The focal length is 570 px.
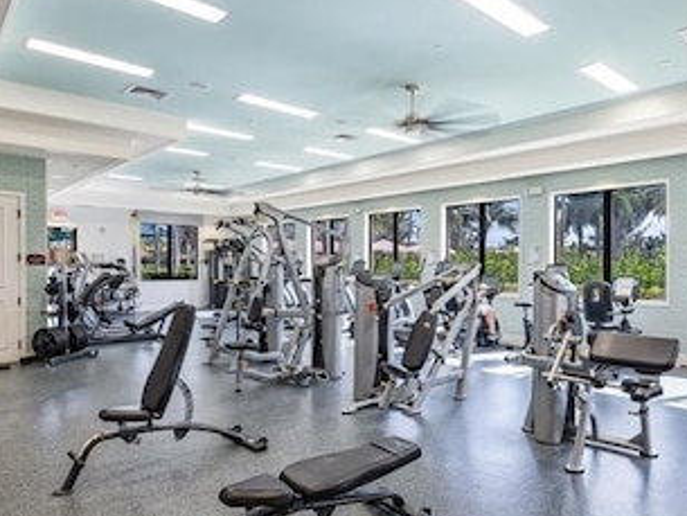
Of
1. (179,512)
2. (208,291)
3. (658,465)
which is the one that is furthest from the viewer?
(208,291)

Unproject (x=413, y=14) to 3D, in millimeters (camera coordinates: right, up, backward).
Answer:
(563, 1879, -4442)

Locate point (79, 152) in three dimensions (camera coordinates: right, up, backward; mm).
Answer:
(-3312, 1329, -7489)

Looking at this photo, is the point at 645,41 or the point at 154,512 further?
the point at 645,41

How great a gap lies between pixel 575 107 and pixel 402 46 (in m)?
3.05

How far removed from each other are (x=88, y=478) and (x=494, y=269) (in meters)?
7.38

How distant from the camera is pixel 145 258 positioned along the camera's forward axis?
587 inches

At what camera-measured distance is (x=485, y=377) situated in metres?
6.47

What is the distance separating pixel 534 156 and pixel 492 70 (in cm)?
287

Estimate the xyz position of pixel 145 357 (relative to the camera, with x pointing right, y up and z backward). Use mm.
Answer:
(-2772, -1424, -8211)

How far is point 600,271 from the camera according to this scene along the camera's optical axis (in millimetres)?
7969

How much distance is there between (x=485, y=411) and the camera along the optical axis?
493 centimetres

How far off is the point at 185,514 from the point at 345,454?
0.93m

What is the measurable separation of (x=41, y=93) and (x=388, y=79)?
379 cm

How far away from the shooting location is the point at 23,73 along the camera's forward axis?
5960 millimetres

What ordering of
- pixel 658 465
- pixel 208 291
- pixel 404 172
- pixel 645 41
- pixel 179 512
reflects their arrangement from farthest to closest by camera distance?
pixel 208 291 → pixel 404 172 → pixel 645 41 → pixel 658 465 → pixel 179 512

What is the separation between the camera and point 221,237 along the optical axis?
1532cm

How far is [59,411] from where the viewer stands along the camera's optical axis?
510 centimetres

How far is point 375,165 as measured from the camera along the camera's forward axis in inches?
413

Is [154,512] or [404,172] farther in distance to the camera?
[404,172]

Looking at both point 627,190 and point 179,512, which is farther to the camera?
point 627,190

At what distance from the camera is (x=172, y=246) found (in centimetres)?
1537

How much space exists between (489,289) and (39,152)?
582 centimetres
